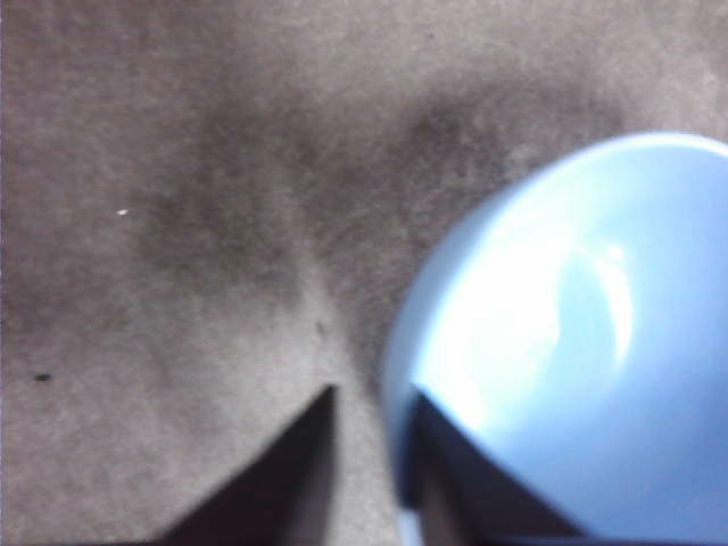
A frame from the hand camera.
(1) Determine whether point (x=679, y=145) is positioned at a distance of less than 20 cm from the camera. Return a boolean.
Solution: true
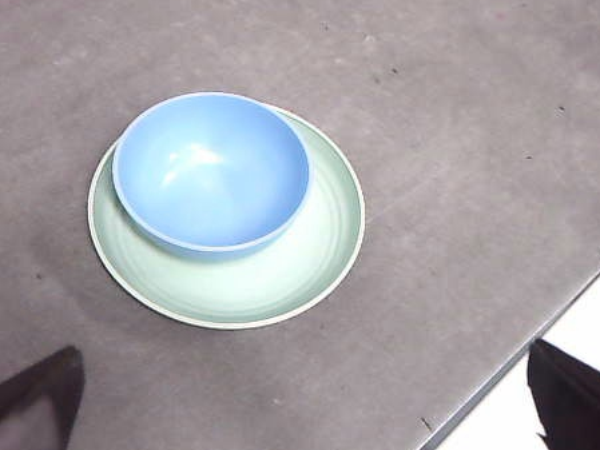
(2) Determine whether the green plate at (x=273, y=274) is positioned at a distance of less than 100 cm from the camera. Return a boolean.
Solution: true
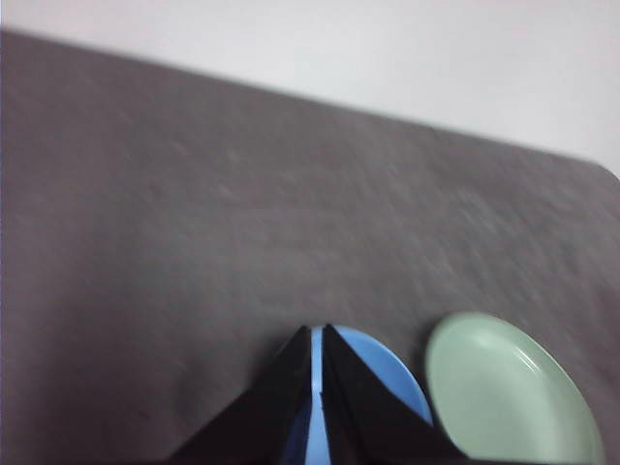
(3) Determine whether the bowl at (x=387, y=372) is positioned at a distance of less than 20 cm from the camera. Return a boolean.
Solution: false
